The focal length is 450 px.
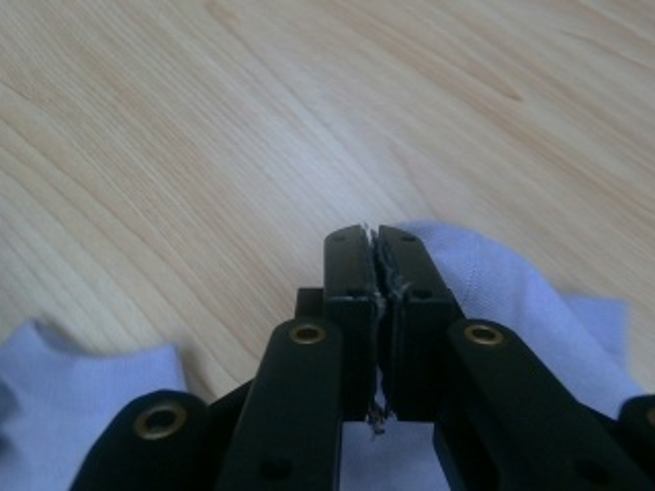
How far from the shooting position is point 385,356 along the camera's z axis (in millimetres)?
85

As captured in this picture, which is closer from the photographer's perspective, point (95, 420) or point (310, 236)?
point (95, 420)

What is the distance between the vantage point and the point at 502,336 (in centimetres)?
7.1

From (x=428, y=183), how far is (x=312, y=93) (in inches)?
2.57

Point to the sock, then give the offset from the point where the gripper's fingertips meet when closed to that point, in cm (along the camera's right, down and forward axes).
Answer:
[504,291], offset (5.0, 0.9, 3.5)

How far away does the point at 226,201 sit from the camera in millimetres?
177

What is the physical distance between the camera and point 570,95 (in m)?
0.197

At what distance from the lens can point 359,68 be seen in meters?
0.200

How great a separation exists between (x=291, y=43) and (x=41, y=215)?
130 millimetres

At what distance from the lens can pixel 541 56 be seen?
204mm

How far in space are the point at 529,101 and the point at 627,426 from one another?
0.564 ft

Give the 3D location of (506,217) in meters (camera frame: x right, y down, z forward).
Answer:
(0.071, -0.011, 0.176)

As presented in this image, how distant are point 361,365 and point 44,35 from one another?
0.732 feet

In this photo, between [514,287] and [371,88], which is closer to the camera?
[514,287]

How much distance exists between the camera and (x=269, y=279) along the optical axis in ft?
0.547

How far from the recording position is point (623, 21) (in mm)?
212

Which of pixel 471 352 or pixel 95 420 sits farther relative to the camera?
pixel 95 420

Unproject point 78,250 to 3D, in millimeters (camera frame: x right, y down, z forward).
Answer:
(-96, 2, 170)
